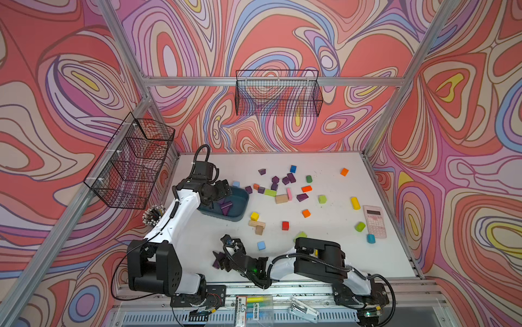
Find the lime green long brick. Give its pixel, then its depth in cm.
(271, 192), 104.3 cm
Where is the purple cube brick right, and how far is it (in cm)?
(292, 178), 109.6 cm
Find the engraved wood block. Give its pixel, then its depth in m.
(253, 223), 0.922 m
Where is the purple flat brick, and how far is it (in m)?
(300, 197), 1.018 m
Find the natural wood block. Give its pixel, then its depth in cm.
(279, 199), 101.0 cm
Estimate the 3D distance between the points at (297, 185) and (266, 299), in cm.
55.2
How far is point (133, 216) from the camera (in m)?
0.868
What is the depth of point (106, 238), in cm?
71.5
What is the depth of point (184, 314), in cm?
71.7
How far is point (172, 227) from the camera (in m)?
0.468
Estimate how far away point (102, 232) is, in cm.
69.8
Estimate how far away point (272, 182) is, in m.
1.089
